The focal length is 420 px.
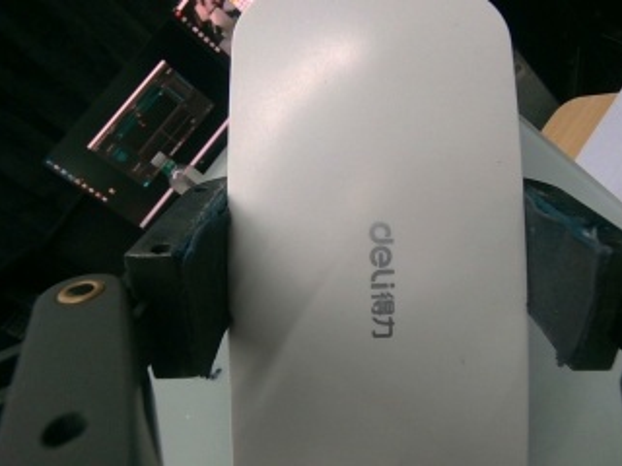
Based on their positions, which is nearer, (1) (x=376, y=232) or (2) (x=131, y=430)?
(2) (x=131, y=430)

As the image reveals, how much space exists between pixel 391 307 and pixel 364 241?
0.015 metres

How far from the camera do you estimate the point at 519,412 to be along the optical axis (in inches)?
3.32

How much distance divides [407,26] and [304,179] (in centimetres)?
4.0

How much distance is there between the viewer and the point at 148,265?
0.070m

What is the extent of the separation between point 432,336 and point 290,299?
1.21 inches

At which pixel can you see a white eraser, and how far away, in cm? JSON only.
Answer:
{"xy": [374, 241], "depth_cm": 8.7}

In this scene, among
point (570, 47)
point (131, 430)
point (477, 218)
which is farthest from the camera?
point (570, 47)

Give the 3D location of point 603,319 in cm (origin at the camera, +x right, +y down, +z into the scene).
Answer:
(4.8, 1.4, 6.5)

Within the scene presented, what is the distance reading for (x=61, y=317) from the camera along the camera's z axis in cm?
6.5

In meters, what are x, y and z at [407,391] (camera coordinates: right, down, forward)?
(0.020, 0.033, 0.087)

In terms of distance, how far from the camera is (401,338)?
3.42 inches

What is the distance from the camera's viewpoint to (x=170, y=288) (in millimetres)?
71

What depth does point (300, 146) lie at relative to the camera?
90 millimetres

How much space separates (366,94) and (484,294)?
49 millimetres

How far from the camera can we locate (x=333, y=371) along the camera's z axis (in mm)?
88

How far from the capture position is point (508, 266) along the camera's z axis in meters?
0.085

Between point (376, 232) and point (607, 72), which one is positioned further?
point (607, 72)
